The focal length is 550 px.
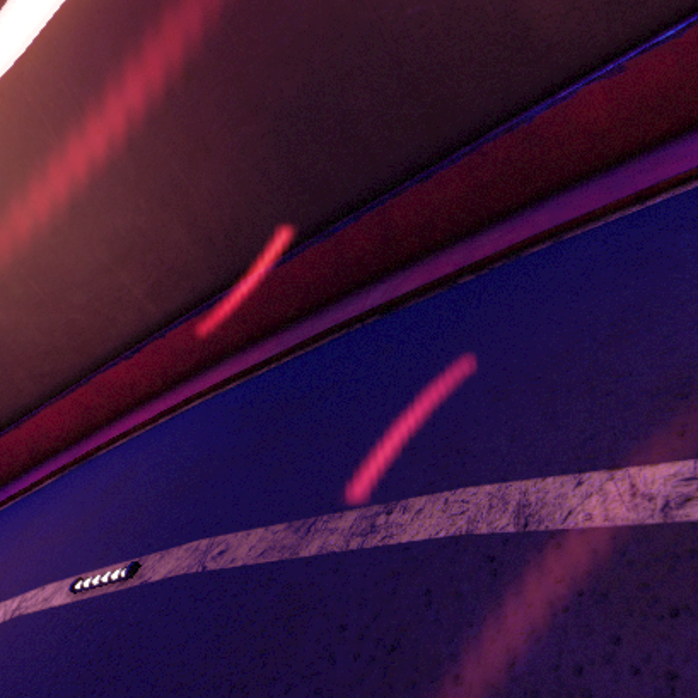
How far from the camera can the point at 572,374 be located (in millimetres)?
4636

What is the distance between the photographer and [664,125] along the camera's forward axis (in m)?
7.81

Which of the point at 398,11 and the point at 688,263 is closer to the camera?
the point at 688,263

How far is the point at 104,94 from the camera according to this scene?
1089 cm

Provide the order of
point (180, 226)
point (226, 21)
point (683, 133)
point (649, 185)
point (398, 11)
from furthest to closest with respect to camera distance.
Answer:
point (180, 226) > point (226, 21) > point (398, 11) > point (683, 133) > point (649, 185)

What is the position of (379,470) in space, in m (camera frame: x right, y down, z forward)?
(0.26, 1.10, 5.02)

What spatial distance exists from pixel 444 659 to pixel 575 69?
8399 millimetres

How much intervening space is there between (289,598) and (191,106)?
964 centimetres

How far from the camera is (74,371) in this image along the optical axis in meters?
14.3

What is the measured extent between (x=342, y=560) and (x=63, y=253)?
11717mm

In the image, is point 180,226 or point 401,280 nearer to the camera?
point 401,280

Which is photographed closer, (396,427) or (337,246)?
(396,427)

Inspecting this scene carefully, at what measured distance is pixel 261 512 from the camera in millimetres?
5577

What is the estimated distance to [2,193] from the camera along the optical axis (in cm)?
1240

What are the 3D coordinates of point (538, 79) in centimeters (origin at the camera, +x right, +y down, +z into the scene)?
(289, -416, 859)

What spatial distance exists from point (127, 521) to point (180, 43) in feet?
28.1

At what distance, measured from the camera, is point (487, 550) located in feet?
11.6

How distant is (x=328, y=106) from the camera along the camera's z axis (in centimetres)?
986

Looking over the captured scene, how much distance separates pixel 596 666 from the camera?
259 centimetres

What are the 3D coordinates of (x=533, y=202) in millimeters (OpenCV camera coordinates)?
(2956, -2385, 9048)

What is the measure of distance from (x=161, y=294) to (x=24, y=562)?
647cm

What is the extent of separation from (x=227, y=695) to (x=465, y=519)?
2005 mm

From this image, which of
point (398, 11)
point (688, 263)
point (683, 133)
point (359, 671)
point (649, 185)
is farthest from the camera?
point (398, 11)
